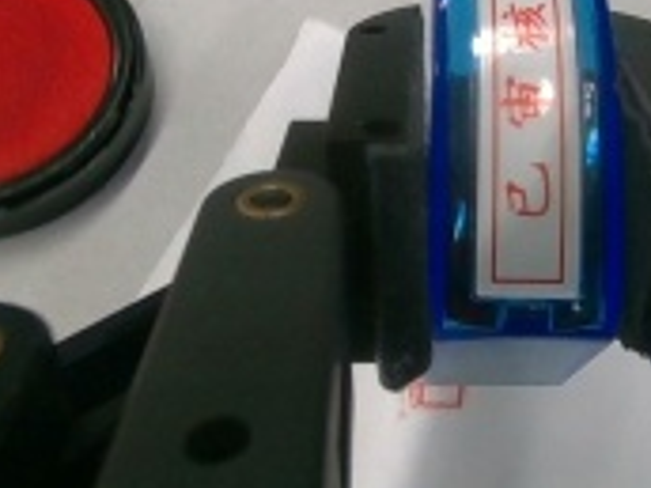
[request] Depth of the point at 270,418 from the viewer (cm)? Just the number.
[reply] 5.8
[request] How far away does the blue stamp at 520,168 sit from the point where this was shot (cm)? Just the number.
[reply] 8.4
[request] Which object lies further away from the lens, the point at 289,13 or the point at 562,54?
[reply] point at 289,13
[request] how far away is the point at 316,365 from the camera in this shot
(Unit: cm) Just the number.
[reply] 6.2
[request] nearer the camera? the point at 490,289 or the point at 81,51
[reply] point at 490,289
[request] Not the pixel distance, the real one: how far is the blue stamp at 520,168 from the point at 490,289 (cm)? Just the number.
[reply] 1.4
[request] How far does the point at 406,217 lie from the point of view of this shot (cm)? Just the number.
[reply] 8.4
